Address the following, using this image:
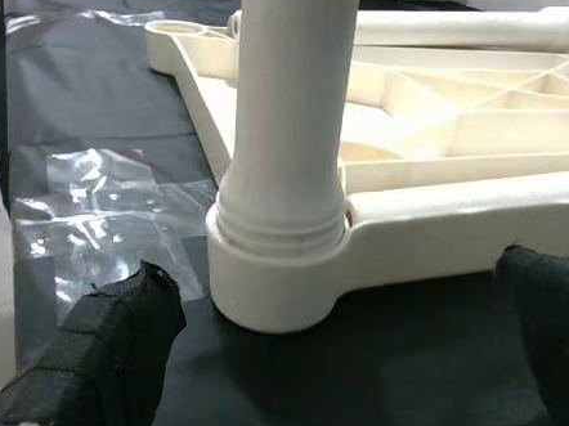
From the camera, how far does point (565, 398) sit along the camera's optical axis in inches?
3.09

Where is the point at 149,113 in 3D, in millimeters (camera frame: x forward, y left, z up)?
(354, 90, 66)

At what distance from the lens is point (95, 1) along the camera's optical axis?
672 mm

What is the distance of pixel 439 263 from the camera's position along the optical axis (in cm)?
20.6

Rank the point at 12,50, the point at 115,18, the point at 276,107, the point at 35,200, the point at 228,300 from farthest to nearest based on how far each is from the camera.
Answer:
1. the point at 115,18
2. the point at 12,50
3. the point at 35,200
4. the point at 228,300
5. the point at 276,107

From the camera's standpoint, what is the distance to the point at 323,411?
0.157 m

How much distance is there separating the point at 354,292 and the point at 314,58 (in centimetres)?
9.7

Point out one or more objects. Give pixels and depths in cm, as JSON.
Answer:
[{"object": "socket", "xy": [277, 273], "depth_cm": 17.2}]

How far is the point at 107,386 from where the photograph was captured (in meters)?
0.071

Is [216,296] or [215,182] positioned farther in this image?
[215,182]

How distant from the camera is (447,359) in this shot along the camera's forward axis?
179mm

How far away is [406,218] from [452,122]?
0.322ft

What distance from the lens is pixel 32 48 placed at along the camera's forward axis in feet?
1.515

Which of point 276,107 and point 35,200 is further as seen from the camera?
point 35,200

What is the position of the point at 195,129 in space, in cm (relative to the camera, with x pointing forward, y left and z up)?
(33.6, 5.7, 5.3)

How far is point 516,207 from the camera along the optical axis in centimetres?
18.3

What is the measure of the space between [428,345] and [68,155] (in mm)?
218
